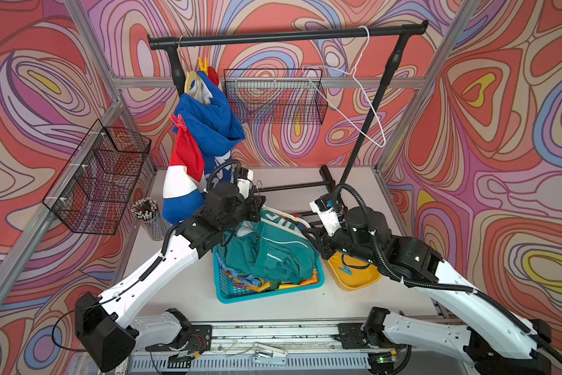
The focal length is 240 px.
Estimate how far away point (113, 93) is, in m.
0.915
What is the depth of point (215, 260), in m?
0.809
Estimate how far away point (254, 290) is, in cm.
81.2
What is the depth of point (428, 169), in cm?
91.3
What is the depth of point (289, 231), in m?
0.698
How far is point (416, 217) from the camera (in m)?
0.989
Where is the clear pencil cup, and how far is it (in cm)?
(145, 211), 83.9 cm
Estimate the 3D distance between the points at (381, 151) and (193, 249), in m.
1.094
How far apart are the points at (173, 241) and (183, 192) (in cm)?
14.1
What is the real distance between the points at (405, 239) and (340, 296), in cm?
46.5
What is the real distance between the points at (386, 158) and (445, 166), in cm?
36.9
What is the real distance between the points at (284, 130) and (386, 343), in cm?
86.4
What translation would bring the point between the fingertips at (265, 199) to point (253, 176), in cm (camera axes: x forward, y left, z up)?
-7.1, 3.7, 6.7
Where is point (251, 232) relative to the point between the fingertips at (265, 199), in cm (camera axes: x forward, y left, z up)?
8.8, 4.5, -11.4
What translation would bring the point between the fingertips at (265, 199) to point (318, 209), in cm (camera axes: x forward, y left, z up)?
-17.1, -11.6, -1.6
